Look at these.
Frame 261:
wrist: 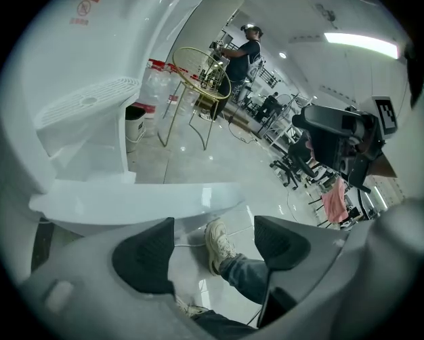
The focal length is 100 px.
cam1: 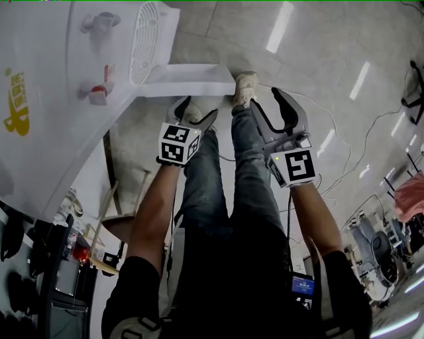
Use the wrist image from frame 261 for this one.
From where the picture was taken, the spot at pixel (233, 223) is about 590 mm away.
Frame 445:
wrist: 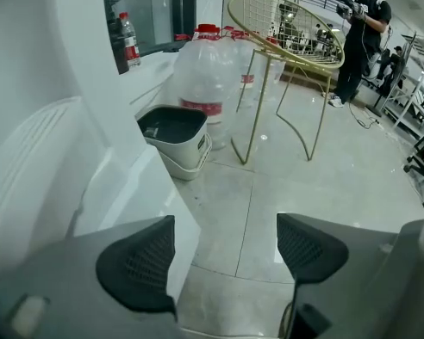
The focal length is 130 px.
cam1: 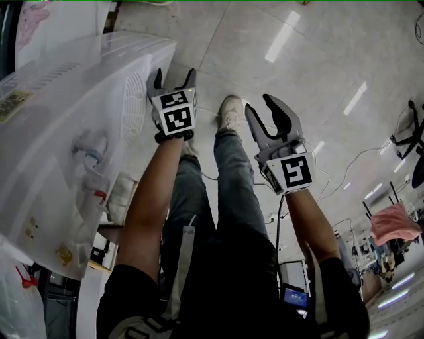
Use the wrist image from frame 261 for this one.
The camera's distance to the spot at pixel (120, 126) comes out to 243 mm.
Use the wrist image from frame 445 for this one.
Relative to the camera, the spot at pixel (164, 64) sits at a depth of 452 mm.
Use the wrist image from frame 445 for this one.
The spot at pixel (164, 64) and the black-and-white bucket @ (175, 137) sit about 342 mm from each other.
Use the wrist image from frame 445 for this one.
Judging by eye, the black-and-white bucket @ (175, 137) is 472 mm from the camera.
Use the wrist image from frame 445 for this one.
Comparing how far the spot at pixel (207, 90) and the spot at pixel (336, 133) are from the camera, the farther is the spot at pixel (336, 133).
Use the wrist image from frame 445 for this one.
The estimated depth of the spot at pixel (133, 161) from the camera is 87 mm.
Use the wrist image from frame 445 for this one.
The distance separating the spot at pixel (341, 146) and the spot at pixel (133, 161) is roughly 1103 mm.
